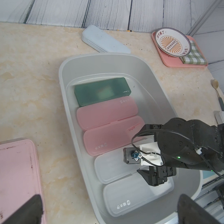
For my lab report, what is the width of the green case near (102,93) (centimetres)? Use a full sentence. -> The true width of the green case near (102,93) is 7.2 cm.
